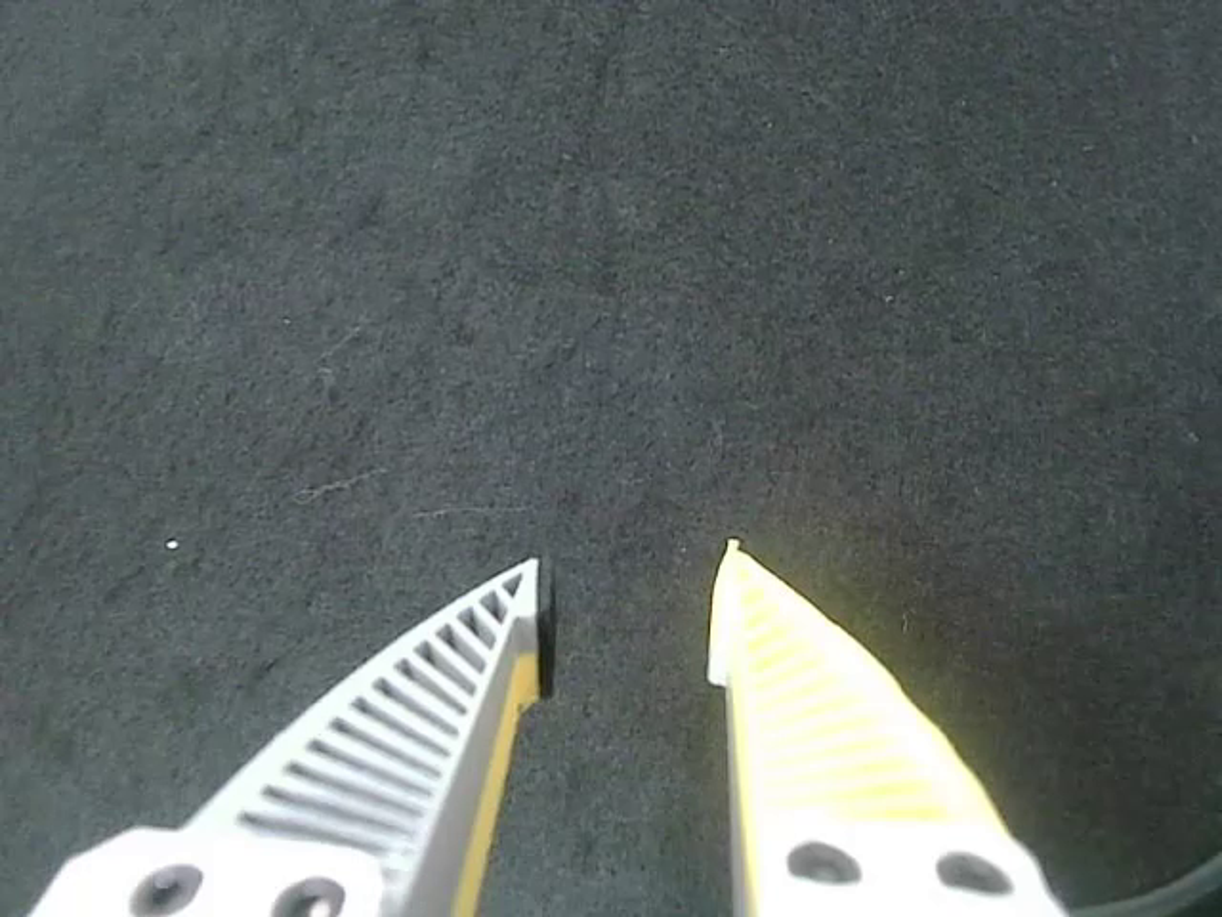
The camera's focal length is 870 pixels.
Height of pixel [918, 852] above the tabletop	3.7 inches
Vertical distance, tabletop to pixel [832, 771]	3.1 inches
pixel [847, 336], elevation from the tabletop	0.0 inches
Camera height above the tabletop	7.1 inches
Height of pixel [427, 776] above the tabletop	3.6 inches
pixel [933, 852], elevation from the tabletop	3.7 inches
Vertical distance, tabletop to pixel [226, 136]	0.0 inches
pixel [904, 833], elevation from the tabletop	3.6 inches
